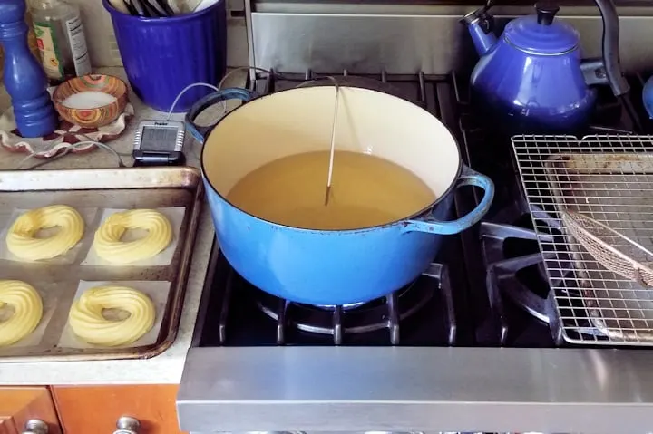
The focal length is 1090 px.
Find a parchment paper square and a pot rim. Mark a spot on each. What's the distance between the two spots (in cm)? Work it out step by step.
Parchment paper square: pixel (139, 285), depth ≈ 117.2 cm
Pot rim: pixel (339, 231), depth ≈ 101.5 cm
Gap across the image ≈ 22.2 cm
Depth gap = 117.2 − 101.5 = 15.7 cm
Total distance = √(gap across the image² + depth gap²) = √(22.2² + 15.7²) = 27.2 cm
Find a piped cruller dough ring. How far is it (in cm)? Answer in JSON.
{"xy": [108, 328], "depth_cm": 110.8}
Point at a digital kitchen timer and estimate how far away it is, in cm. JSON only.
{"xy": [159, 142], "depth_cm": 133.7}
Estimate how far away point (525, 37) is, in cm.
126.1
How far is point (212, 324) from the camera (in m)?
1.117
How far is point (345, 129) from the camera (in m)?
1.254
